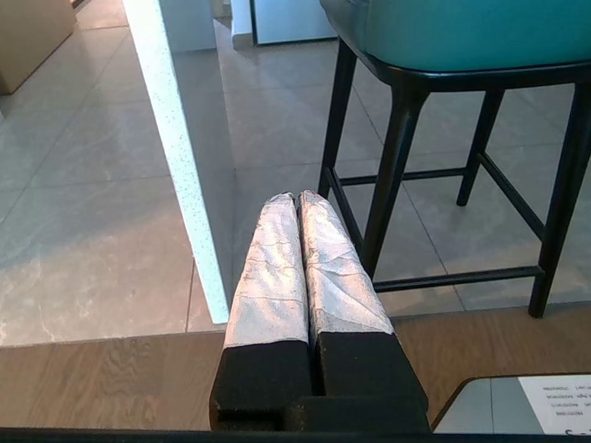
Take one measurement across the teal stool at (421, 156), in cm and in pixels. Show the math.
True span ~ 49.9 cm
Opposite edges: (323, 155), (588, 158)
Apparent span = sqrt((588 - 323)**2 + (158 - 155)**2) = 265 px
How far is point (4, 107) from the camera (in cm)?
186.1
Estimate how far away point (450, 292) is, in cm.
92.0
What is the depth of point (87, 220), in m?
1.196
